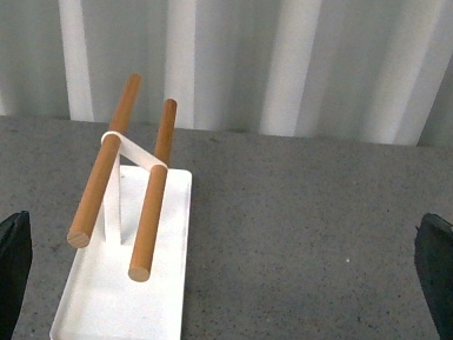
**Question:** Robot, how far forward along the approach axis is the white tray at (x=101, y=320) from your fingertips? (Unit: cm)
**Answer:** Around 19.1 centimeters to go.

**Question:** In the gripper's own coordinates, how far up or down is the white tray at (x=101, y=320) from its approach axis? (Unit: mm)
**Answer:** It's 271 millimeters down in the gripper's frame.

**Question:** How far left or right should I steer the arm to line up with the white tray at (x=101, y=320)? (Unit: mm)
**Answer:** 73 millimeters to the left, roughly.

